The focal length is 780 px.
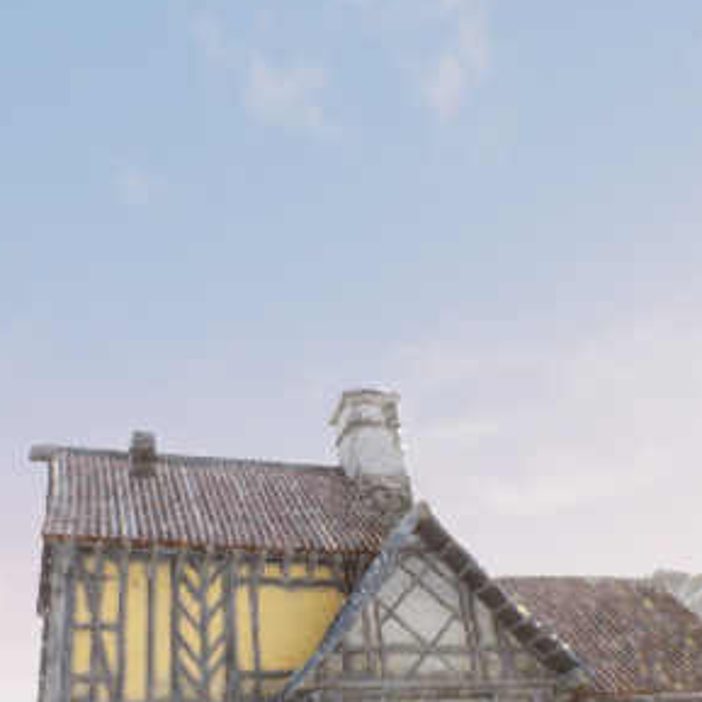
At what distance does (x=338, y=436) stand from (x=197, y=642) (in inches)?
298

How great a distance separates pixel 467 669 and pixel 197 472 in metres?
7.31

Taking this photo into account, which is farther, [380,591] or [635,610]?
[635,610]

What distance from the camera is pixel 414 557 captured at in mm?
13746

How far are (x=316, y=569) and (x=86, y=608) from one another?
14.9ft

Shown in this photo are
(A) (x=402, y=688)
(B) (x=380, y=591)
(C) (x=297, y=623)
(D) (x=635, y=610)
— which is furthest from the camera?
(D) (x=635, y=610)

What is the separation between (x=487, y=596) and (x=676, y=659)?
4981 millimetres

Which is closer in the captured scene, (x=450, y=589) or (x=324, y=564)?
(x=450, y=589)

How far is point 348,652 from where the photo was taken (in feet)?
40.5

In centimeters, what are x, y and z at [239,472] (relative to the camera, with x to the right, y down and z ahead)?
(-262, 302, 1752)

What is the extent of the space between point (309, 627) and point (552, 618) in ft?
18.0

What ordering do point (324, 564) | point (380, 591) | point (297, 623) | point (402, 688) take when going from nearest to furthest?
point (402, 688) < point (380, 591) < point (297, 623) < point (324, 564)

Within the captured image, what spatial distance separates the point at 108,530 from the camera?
13545 mm

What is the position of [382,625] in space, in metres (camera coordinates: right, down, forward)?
(0.51, 4.80, 12.81)

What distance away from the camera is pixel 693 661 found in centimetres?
1560

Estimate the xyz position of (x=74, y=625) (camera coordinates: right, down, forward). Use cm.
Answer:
(-482, 491, 1247)

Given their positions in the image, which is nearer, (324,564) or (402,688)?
(402,688)

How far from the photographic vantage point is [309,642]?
1399cm

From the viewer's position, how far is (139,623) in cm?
1297

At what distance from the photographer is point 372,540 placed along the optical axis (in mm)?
15592

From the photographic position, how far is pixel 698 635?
55.1ft

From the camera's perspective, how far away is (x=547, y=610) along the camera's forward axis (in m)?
16.7

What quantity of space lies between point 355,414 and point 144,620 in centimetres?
777
